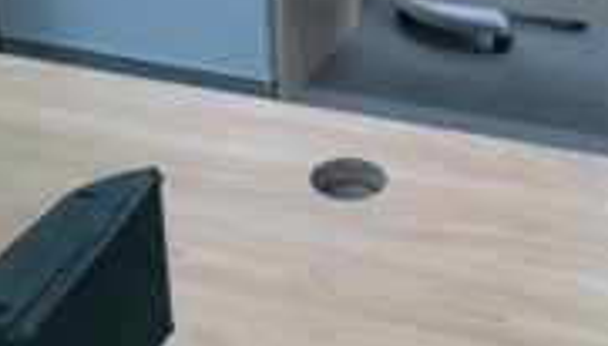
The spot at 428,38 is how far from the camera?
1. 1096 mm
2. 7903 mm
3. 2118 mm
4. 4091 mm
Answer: 3
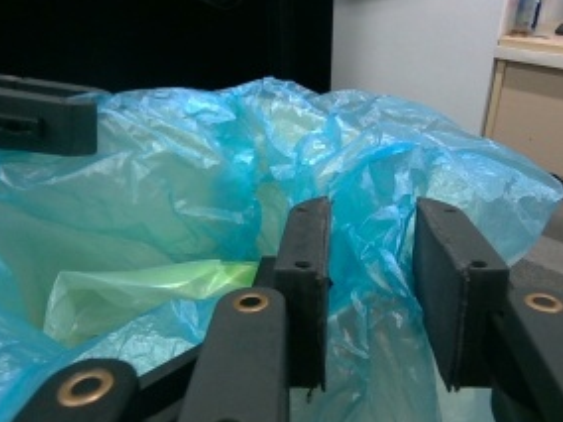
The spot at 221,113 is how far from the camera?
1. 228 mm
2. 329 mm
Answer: 1
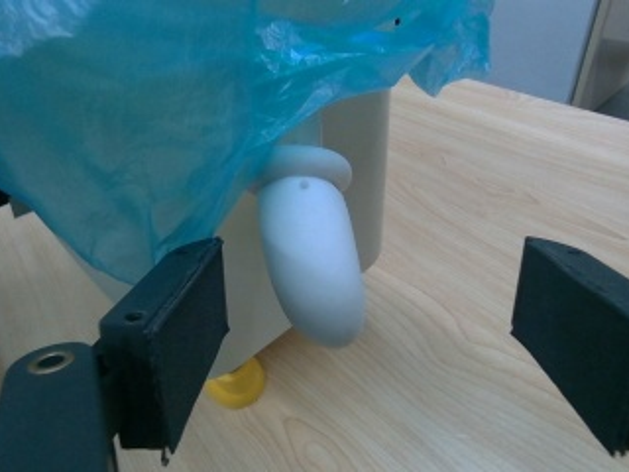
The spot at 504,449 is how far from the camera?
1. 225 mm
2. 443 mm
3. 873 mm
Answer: 1
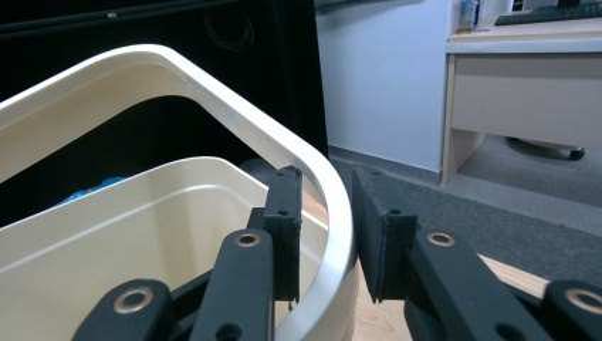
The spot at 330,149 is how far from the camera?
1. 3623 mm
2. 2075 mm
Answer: 2
